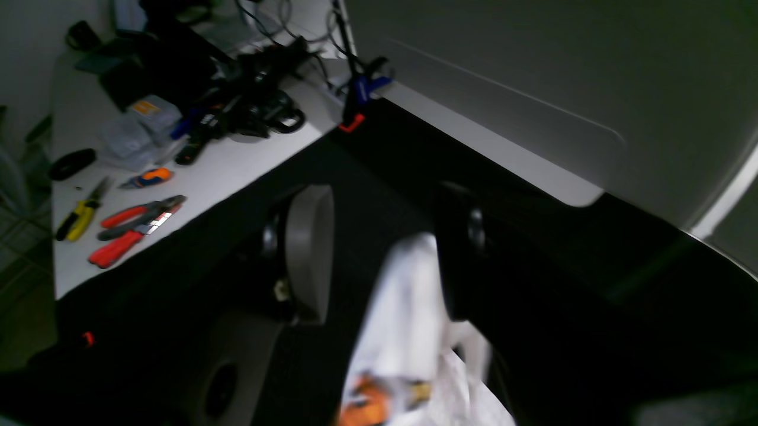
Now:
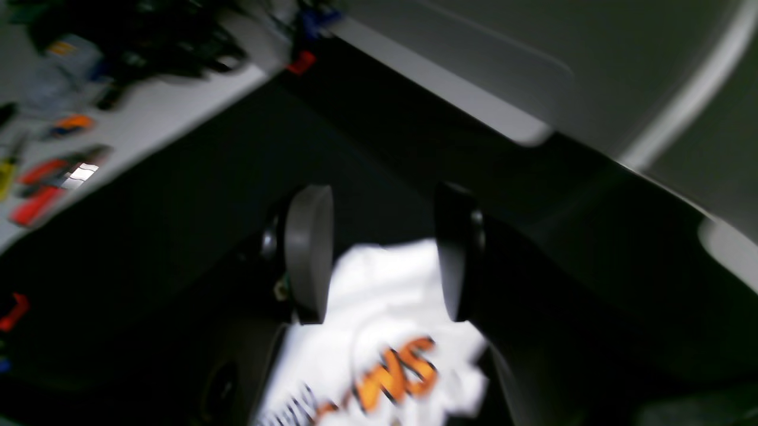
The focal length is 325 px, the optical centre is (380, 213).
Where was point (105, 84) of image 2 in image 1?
[181, 140]
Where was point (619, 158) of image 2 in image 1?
[677, 221]
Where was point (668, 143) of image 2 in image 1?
[731, 209]
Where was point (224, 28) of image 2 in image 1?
[285, 92]
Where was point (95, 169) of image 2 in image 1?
[168, 216]
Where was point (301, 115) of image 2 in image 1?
[351, 171]
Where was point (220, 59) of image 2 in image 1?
[280, 119]
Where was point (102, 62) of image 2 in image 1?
[180, 121]
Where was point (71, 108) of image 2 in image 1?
[152, 161]
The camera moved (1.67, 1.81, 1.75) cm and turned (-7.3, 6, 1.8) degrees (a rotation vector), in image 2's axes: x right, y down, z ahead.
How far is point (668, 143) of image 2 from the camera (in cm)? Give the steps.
Match in image 1: (731, 209)
Lens distortion: too large to triangulate
Estimated depth ≈ 37.3 cm
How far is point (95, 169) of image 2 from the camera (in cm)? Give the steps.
Match in image 1: (168, 216)
Lens distortion: small
Corrected for the turn = (168, 216) rotated by (7.3, -6, -1.8) degrees = (114, 181)
Parallax in x = 114 - 95 = 19 px
Pixels from centre = 114 - 380 = -266 px
Depth = (focal length * move right - pixels from centre * move ahead) / parallax = (325 * 1.67 - (-266) * 1.75) / 19 = (542.75 - (-465.5)) / 19 = 1008.25 / 19 = 53.1 cm
